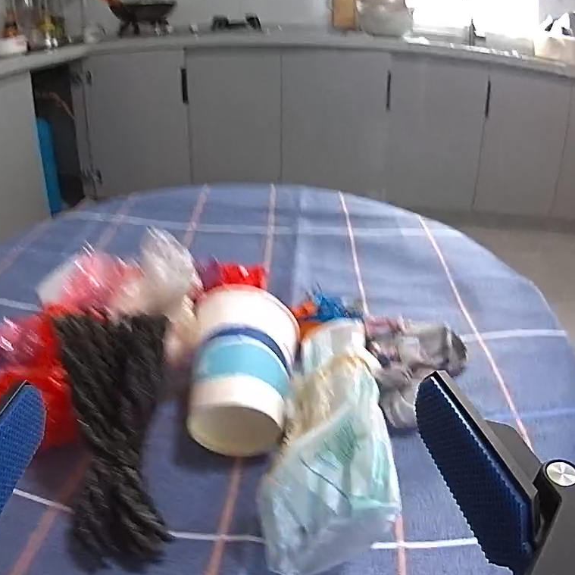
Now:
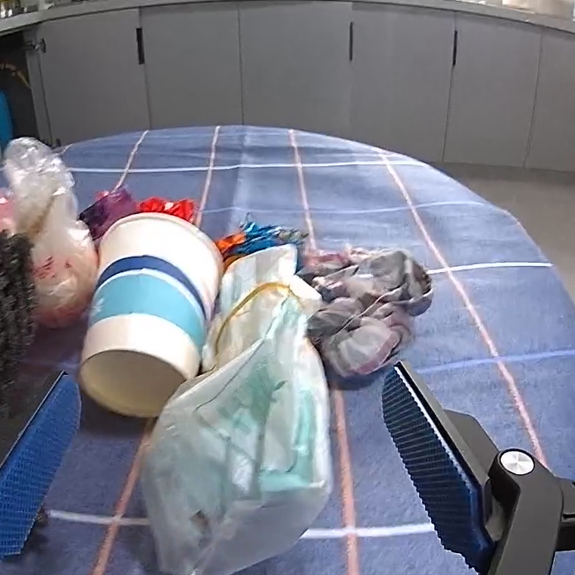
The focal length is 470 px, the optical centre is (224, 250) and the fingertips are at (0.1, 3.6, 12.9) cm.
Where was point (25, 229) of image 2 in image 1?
[158, 309]
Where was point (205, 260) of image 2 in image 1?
[287, 327]
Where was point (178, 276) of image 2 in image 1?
[270, 344]
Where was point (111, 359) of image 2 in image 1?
[220, 411]
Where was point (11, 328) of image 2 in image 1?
[156, 391]
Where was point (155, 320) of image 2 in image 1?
[254, 380]
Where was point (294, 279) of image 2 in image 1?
[364, 352]
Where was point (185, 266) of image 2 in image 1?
[274, 334]
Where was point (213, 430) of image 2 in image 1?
[310, 468]
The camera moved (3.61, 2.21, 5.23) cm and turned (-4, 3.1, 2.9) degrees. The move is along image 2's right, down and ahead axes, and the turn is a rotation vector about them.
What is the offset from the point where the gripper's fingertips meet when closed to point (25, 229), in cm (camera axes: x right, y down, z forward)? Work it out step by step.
Same point in image 1: (158, 309)
Lens distortion: too large to triangulate
Depth ≈ 17.1 cm
Right of the camera ≈ -7.8 cm
Down from the camera ≈ -0.8 cm
From the fingertips = (right, down, depth) − fingertips = (-7.8, -0.8, 17.1) − (0.1, 3.6, 12.9) = (-7.9, -4.4, 4.2) cm
Between the fingers? no
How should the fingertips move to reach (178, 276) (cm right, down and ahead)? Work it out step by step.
Same point in image 1: (270, 344)
Lens distortion: small
With the camera's turn undone = (270, 344) rotated by (4, -3.1, -2.9) degrees = (248, 308)
Shift in x = 248 − 178 = 70 px
Pixels from centre = 248 − 224 = 24 px
Depth = (focal length × move right − pixels from centre × move ahead) / shift = (470 × 3.61 − 24 × 5.23) / 70 = (1696.7 − 125.52) / 70 = 1571.18 / 70 = 22.4 cm
Right of the camera = (x − centre x) × depth / focal length = (178 − 224) × 22.4 / 470 = -2.2 cm
Down from the camera = (y − centre y) × depth / focal length = (276 − 250) × 22.4 / 470 = 1.2 cm
From the fingertips = (right, down, depth) − fingertips = (-2.2, 1.2, 22.4) − (0.1, 3.6, 12.9) = (-2.3, -2.4, 9.5) cm
Between the fingers? no
